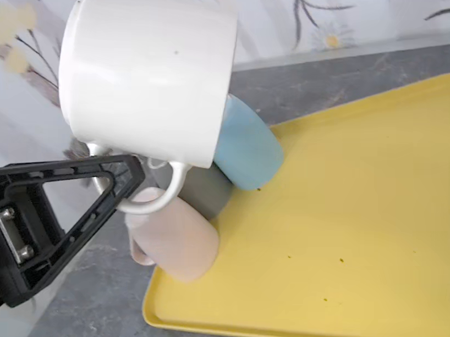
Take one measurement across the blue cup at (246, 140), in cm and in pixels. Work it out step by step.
True span ≈ 7.9 cm
Endpoints: (217, 168), (265, 123)
Span in the image = √((265 − 217)² + (168 − 123)²) = 66 px
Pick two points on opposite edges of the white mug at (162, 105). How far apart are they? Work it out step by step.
True span ≈ 7.9 cm
Endpoints: (59, 88), (221, 116)
Span in the image = √((221 − 59)² + (116 − 88)²) = 164 px
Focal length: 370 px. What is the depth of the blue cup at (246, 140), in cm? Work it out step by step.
Distance from the camera = focal length × true span ÷ span in the image = 370 × 7.9 ÷ 66 = 44.3 cm
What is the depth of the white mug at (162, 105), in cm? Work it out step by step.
Distance from the camera = focal length × true span ÷ span in the image = 370 × 7.9 ÷ 164 = 17.8 cm
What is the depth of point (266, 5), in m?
0.612
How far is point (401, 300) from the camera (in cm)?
30.6
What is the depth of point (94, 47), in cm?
17.4
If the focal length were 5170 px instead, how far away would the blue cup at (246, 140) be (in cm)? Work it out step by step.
Distance from the camera = focal length × true span ÷ span in the image = 5170 × 7.9 ÷ 66 = 618.8 cm
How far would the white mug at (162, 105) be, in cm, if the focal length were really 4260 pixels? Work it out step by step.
Distance from the camera = focal length × true span ÷ span in the image = 4260 × 7.9 ÷ 164 = 205.2 cm
